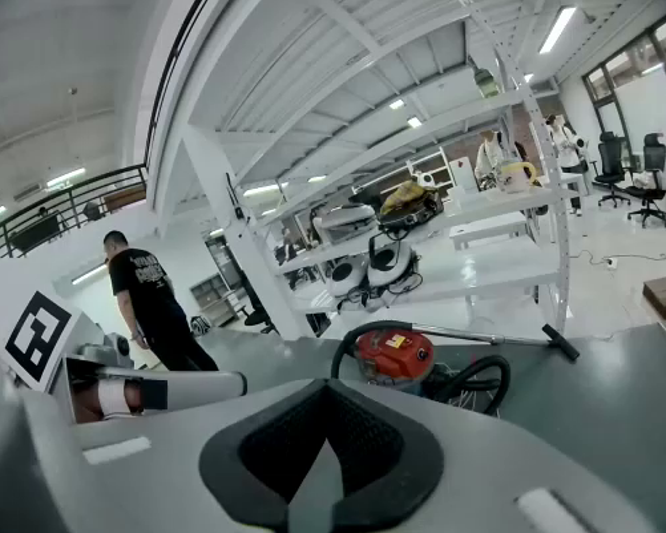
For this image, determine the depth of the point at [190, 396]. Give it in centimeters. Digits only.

9.5

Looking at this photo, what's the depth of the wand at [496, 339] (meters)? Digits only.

0.664

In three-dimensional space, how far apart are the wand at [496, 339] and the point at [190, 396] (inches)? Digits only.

38.5

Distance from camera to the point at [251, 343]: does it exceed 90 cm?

yes

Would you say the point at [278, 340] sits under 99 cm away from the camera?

no

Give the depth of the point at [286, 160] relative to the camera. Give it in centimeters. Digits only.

165.2

